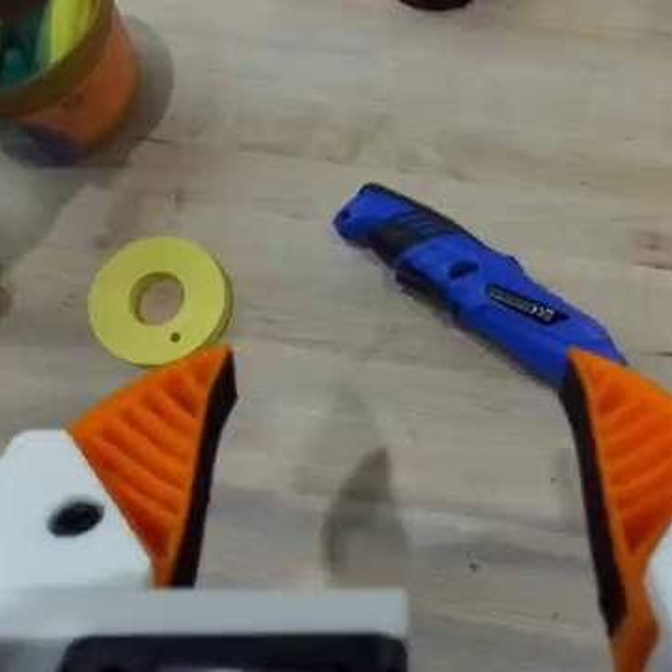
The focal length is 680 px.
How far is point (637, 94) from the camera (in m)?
0.501
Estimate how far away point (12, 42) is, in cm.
46.5
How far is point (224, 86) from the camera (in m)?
0.509
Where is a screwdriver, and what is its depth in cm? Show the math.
Pixel: (475, 290)
Endpoints: (455, 323), (506, 254)
Apparent size = sqrt((506 - 455)^2 + (323 - 254)^2) = 86 px
Physical size ≈ 5.4 cm
Distance = focal length * physical size / apparent size = 680 * 5.4 / 86 = 42.7 cm
